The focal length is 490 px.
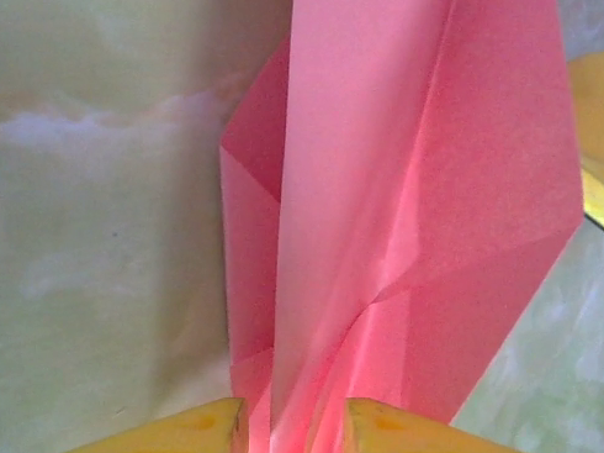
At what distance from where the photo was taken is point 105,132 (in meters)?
0.074

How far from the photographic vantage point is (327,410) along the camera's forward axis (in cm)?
10.9

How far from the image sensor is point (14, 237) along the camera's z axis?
68 mm

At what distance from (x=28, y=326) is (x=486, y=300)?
0.284 feet

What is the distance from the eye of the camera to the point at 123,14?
0.237ft

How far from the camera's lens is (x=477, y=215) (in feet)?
0.340

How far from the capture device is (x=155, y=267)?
0.083 meters

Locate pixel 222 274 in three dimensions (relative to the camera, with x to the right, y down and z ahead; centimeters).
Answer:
(-1.5, 0.9, 9.2)

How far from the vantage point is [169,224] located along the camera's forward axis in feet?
0.272

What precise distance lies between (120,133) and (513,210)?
77 millimetres

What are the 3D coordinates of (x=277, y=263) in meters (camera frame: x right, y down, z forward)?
(-0.005, 0.007, 0.091)

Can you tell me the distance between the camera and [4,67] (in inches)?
2.51

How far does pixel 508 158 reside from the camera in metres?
0.100

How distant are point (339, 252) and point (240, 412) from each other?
37mm

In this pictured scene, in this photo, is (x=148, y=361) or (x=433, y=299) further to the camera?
(x=433, y=299)

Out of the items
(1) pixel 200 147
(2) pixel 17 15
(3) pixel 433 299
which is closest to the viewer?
(2) pixel 17 15

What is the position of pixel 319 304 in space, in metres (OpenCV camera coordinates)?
(0.004, 0.016, 0.101)

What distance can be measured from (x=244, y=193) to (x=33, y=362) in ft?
0.146

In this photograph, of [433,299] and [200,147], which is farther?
[433,299]

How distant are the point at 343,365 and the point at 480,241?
1.62 inches

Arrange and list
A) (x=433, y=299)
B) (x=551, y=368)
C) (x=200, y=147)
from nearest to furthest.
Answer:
(x=200, y=147), (x=433, y=299), (x=551, y=368)

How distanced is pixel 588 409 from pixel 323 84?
0.242 meters

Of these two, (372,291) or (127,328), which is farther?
(372,291)
